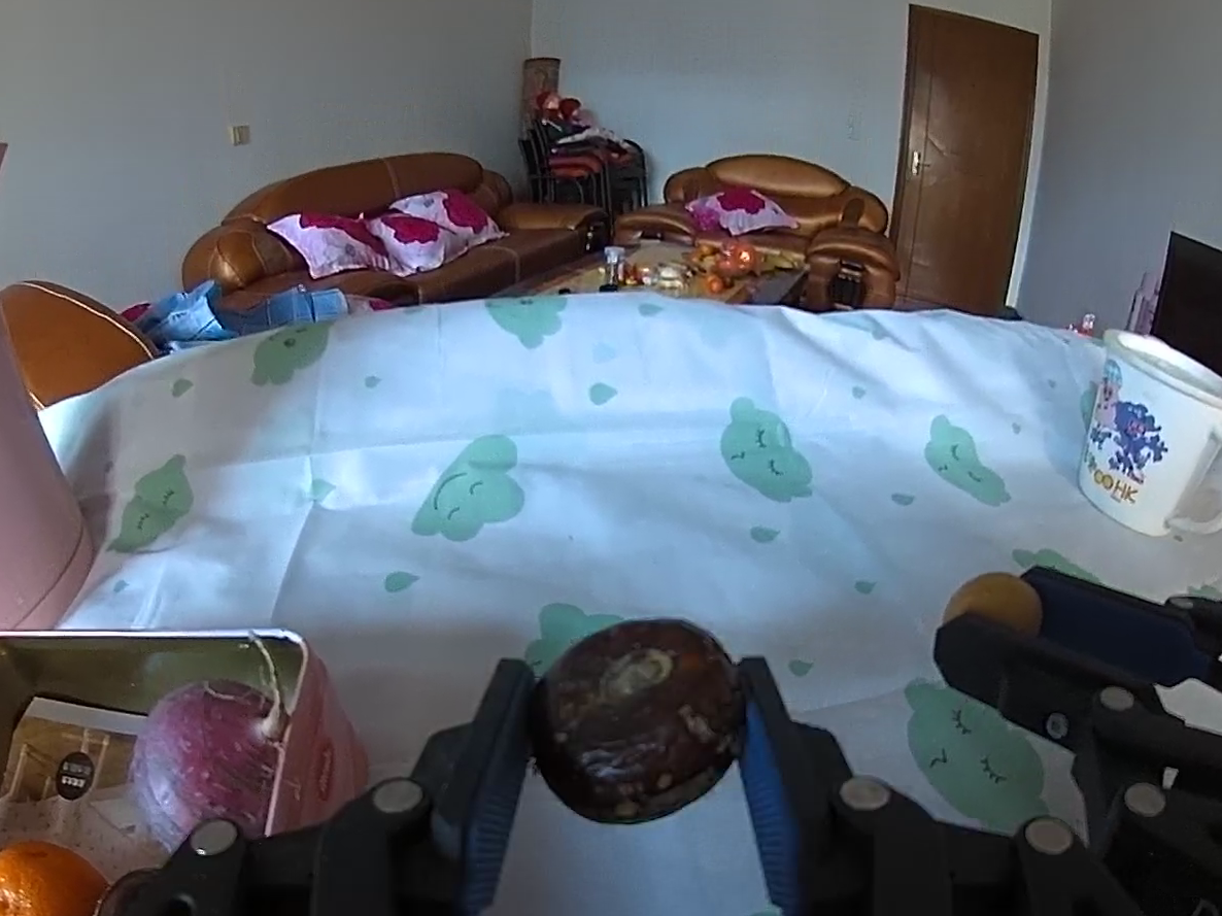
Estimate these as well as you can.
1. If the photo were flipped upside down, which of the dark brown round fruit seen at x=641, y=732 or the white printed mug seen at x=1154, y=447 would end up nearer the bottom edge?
the white printed mug
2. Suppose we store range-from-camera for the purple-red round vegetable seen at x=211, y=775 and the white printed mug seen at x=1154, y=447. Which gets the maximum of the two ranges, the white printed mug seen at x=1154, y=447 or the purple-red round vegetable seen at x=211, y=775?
the white printed mug
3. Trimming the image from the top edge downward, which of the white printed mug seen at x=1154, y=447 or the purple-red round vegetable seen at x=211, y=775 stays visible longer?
the purple-red round vegetable
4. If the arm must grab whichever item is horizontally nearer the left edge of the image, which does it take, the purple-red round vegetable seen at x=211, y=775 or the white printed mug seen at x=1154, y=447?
the purple-red round vegetable
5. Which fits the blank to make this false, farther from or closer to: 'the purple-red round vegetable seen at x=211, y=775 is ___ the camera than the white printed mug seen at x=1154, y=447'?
farther from
